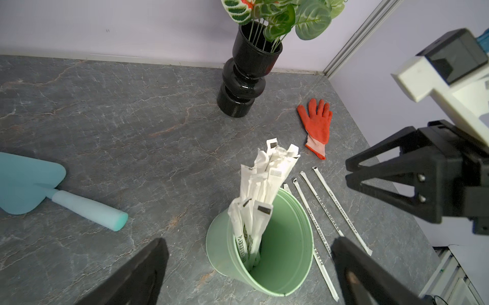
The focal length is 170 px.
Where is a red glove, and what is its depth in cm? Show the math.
Location: (317, 126)
Edge pixels: (312, 98), (325, 159)
Apparent size = √((325 − 312)² + (159 − 98)²) = 62 px
Real size ≈ 21.2 cm
Depth = focal length × real size ÷ apparent size = 170 × 21.2 ÷ 62 = 58.1 cm
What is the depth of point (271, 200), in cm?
16.9
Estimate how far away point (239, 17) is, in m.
0.238
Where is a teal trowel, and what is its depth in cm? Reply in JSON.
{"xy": [52, 189], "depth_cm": 25.0}
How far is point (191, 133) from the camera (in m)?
0.385
